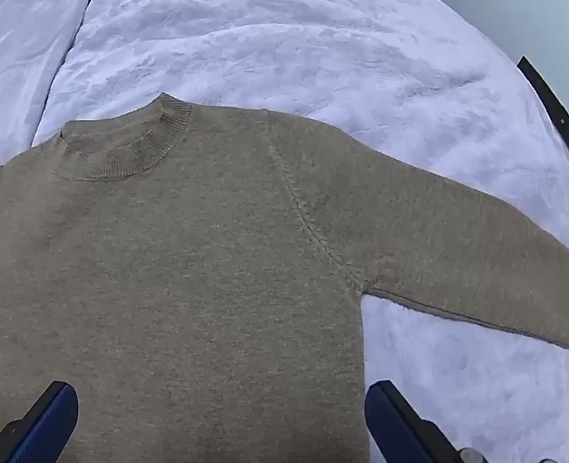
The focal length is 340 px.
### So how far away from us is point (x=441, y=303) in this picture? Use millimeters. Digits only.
262

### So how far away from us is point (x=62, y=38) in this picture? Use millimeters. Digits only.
409

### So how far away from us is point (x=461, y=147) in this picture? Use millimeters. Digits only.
335

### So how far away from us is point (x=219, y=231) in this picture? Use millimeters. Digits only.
277

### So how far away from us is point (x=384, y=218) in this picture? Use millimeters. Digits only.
295

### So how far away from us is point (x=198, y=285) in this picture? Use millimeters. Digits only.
257

